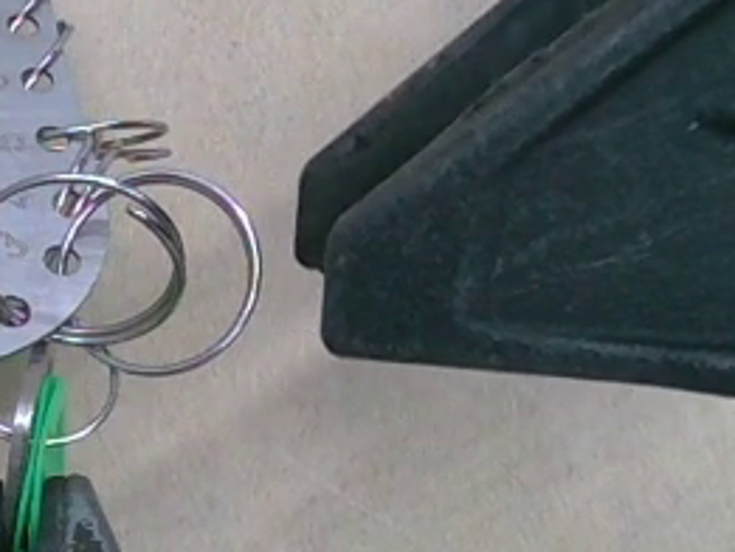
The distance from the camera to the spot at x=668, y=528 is 247 mm.
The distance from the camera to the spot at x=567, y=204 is 108 mm.
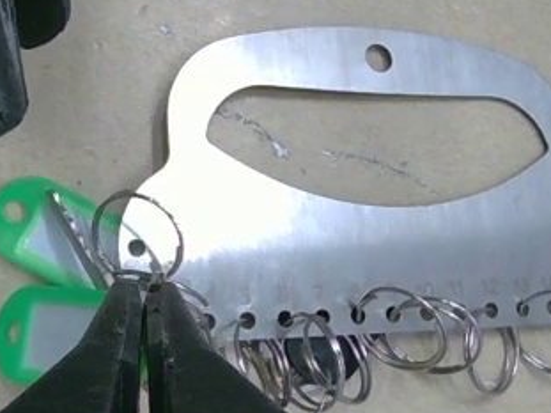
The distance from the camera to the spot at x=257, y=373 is 193 mm.
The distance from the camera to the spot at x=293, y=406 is 195 mm.
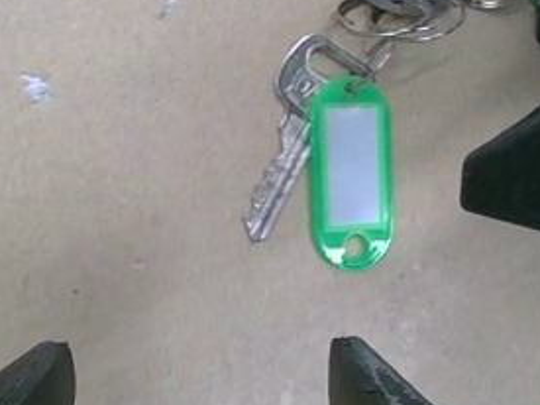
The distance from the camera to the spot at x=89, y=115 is 192 mm.
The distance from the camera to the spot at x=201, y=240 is 201 mm.
